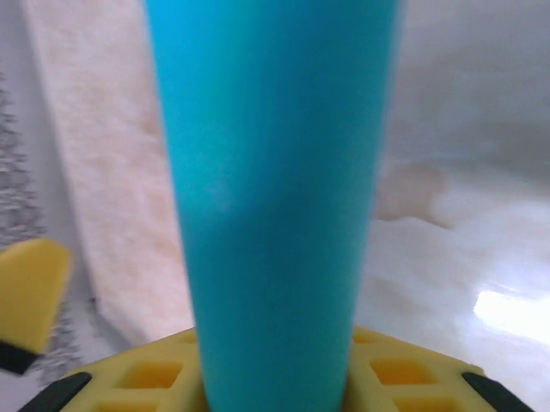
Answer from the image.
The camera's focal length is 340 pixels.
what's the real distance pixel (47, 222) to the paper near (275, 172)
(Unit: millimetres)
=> 628 mm
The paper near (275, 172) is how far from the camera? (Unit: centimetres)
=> 4.4 cm
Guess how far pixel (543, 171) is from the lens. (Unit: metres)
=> 0.110 m
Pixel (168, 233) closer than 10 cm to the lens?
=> No
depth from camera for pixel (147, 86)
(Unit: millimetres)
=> 273 mm
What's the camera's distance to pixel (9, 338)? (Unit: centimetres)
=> 16.6 cm
